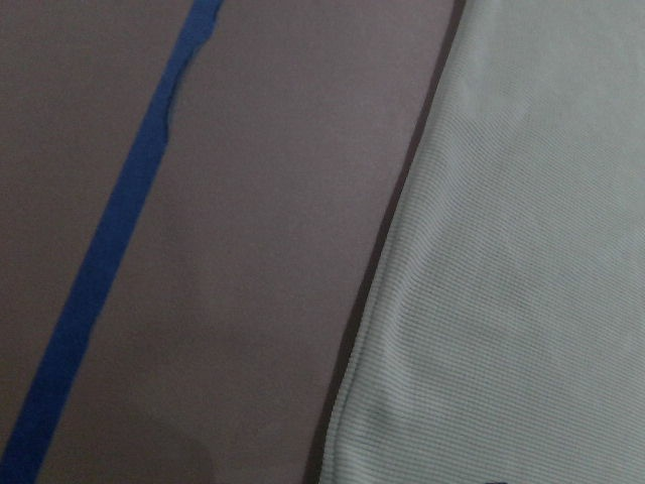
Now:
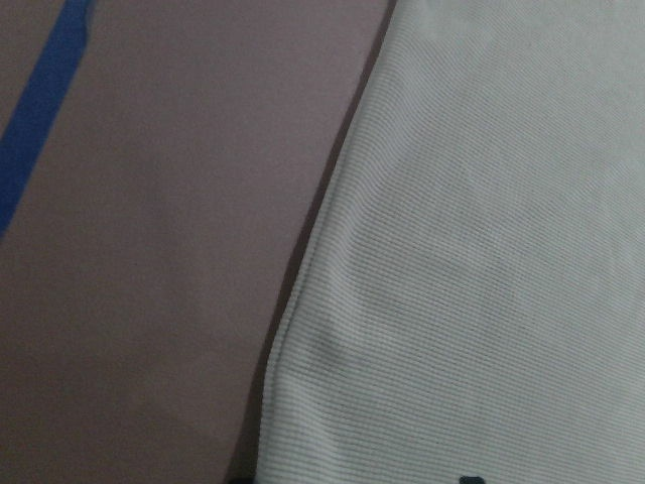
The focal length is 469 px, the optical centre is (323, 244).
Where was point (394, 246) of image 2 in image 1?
[440, 315]
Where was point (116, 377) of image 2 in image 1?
[193, 451]
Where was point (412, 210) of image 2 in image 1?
[456, 279]
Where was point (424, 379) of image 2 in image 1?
[469, 443]
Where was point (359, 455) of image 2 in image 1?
out of view
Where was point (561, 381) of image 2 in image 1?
[598, 440]
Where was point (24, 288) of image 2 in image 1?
[115, 370]
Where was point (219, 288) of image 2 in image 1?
[283, 363]
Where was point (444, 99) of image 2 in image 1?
[483, 171]
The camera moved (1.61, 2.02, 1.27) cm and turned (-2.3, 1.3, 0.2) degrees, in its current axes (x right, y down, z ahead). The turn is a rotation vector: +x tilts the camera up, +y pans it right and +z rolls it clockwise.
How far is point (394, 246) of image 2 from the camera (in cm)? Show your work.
Same point in image 1: (440, 315)
Lens distortion: small
With the camera's turn undone = (440, 315) rotated by (2.3, -1.3, -0.2) degrees = (428, 295)
Parallax in y = 295 − 246 = 49 px
Pixels from centre = 295 − 244 = 51 px
Depth = (focal length × move down − pixels from centre × move ahead) ÷ parallax = (469 × 2.02 − 51 × 1.27) ÷ 49 = (947.38 − 64.77) ÷ 49 = 882.61 ÷ 49 = 18.0 cm
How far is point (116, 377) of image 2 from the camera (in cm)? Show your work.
Same point in image 1: (193, 451)
Lens distortion: small
With the camera's turn undone = (193, 451) rotated by (2.3, -1.3, -0.2) degrees = (184, 431)
Parallax in x = 184 − 116 = 68 px
Pixels from centre = 184 − 323 = -139 px
Depth = (focal length × move right − pixels from centre × move ahead) ÷ parallax = (469 × 1.61 − (-139) × 1.27) ÷ 68 = (755.09 − (-176.53)) ÷ 68 = 931.62 ÷ 68 = 13.7 cm
